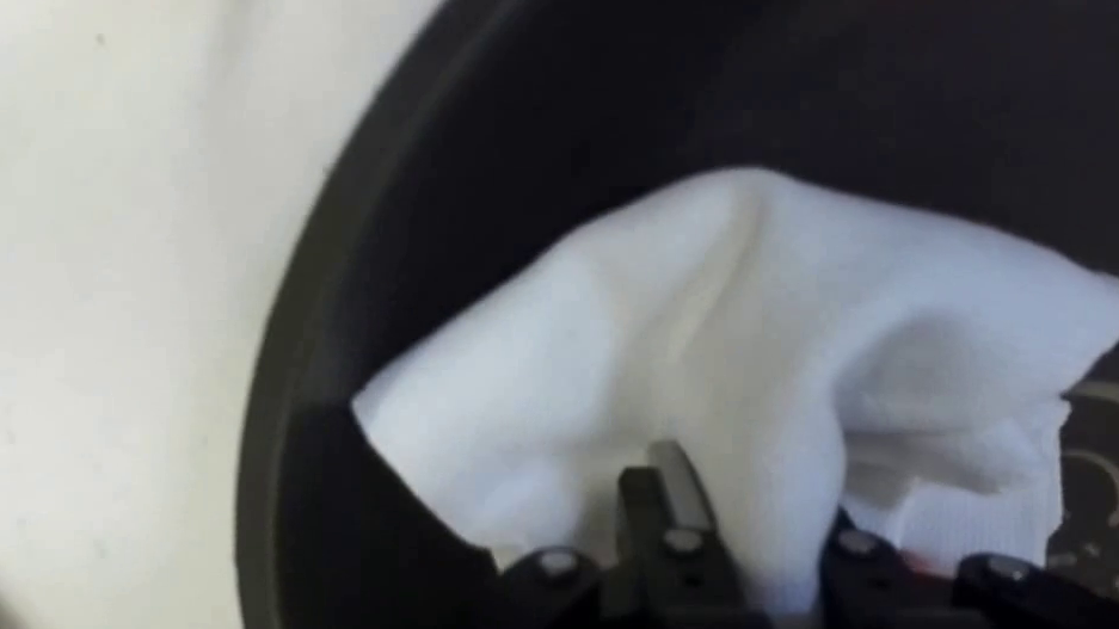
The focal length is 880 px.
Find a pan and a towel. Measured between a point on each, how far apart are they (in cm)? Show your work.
Pan: at (864, 84), depth ≈ 15.6 cm
Towel: at (719, 298), depth ≈ 14.3 cm
Offset in the image plane ≈ 4.9 cm
Depth offset = 15.6 − 14.3 = 1.3 cm
Distance = √(offset in the image plane² + depth offset²) = √(4.9² + 1.3²) = 5.1 cm
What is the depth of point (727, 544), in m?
0.133
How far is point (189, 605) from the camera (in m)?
0.234
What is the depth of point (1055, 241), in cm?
16.7
